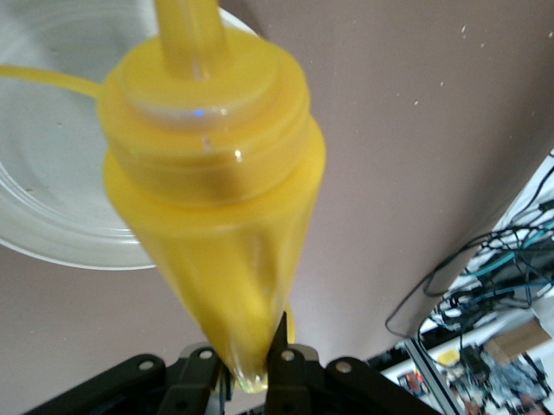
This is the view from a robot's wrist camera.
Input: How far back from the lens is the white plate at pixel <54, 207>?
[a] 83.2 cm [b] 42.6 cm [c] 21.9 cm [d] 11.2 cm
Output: c
